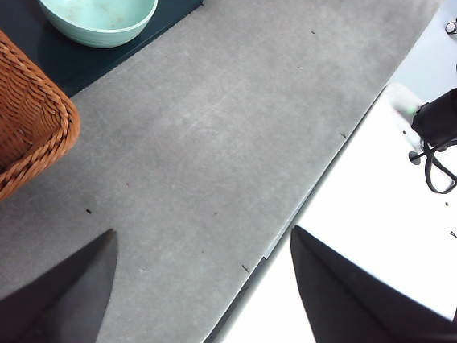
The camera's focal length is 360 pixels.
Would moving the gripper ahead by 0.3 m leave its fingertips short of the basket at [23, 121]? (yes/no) No.
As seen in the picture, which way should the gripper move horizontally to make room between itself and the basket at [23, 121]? Right.
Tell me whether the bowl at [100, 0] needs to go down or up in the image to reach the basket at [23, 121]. Down.
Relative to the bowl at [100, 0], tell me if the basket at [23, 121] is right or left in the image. Left.
